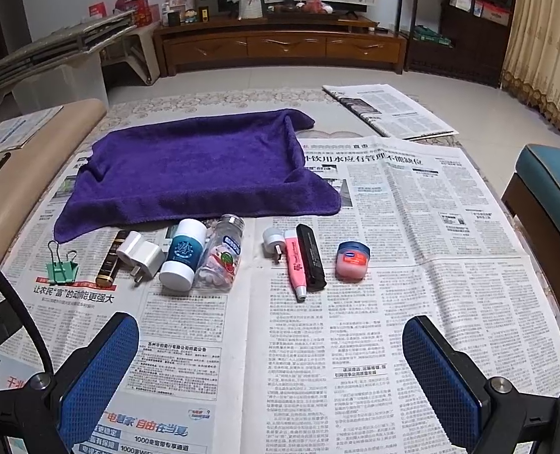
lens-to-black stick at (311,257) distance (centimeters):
32
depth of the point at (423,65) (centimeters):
207
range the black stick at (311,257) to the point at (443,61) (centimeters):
255
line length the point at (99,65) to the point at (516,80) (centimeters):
317
